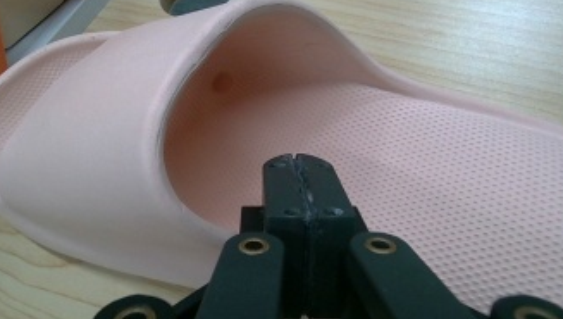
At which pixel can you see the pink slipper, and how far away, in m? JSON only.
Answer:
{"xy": [417, 159], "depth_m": 0.136}

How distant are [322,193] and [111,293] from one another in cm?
10.9

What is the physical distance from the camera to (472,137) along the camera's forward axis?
0.136 metres

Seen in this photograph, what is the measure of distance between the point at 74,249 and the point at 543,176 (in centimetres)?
16.5

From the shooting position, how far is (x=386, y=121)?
0.150 metres

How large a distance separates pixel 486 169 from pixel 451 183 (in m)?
0.012

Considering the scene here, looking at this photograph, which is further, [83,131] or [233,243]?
[83,131]

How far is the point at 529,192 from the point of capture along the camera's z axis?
11.6 cm

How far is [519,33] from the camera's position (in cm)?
18.2

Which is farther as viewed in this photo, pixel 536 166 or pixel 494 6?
pixel 494 6

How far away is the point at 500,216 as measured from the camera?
4.44 inches

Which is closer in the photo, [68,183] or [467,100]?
[68,183]

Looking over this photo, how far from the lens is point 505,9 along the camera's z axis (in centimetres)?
19.0

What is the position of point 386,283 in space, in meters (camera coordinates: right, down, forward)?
(0.017, 0.020, 0.062)

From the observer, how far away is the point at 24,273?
0.155 meters

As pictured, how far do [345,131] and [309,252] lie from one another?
0.082 meters

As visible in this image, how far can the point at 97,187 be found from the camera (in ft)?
0.340

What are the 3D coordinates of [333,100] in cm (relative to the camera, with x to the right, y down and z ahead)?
(2.1, -2.4, 15.8)
